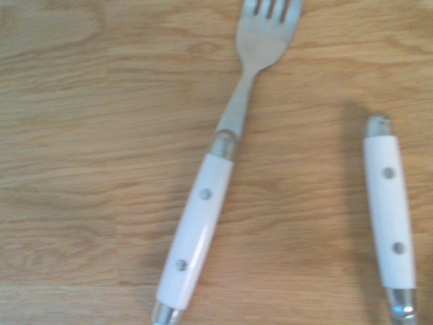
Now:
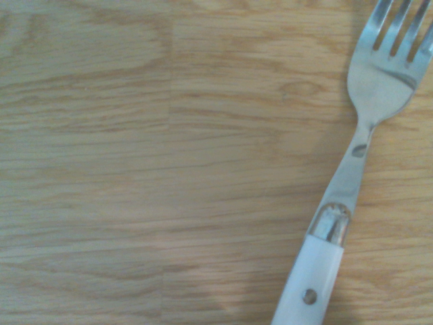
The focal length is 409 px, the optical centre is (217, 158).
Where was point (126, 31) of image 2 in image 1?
[72, 12]
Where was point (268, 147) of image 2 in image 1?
[182, 94]
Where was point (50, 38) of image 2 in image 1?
[17, 22]
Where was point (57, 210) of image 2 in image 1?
[35, 150]
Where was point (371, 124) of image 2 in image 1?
[253, 72]
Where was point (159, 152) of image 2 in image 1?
[104, 103]
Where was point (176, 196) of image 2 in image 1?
[119, 134]
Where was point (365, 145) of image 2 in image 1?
[248, 87]
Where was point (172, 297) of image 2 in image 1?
[121, 204]
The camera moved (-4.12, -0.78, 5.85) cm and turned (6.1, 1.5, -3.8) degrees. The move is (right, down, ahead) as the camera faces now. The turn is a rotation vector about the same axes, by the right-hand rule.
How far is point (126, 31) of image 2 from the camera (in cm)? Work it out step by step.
In image 1: (72, 12)
Lens distortion: small
Without the rotation = (72, 12) rotated by (-6.1, -1.5, 3.8) degrees = (73, 49)
Parallax in x = 73 - 126 = -53 px
Pixels from centre = 73 - 217 = -144 px
Depth = (focal length * move right - pixels from centre * move ahead) / parallax = (409 * (-4.12) - (-144) * 5.85) / (-53) = (-1685.08 - (-842.4)) / (-53) = -842.68 / (-53) = 15.9 cm
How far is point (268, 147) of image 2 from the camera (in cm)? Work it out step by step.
In image 1: (182, 94)
Lens distortion: small
Without the rotation = (182, 94) rotated by (-6.1, -1.5, 3.8) degrees = (174, 135)
Parallax in x = 174 - 268 = -94 px
Pixels from centre = 174 - 217 = -43 px
Depth = (focal length * move right - pixels from centre * move ahead) / parallax = (409 * (-4.12) - (-43) * 5.85) / (-94) = (-1685.08 - (-251.55)) / (-94) = -1433.53 / (-94) = 15.3 cm
